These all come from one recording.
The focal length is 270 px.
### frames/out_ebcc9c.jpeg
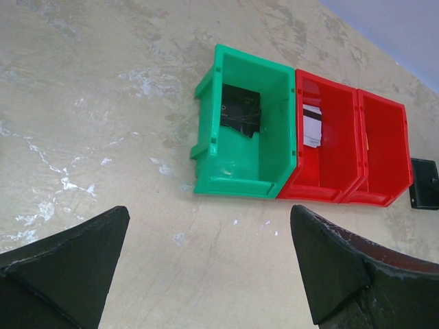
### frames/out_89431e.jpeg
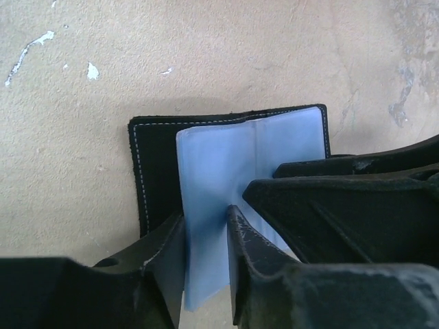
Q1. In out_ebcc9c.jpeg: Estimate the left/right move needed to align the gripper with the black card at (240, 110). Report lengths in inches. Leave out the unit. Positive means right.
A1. 1.4

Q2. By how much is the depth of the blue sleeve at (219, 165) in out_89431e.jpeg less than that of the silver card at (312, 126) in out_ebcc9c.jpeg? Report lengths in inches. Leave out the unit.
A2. 12.1

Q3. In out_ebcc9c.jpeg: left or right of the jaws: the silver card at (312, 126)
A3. right

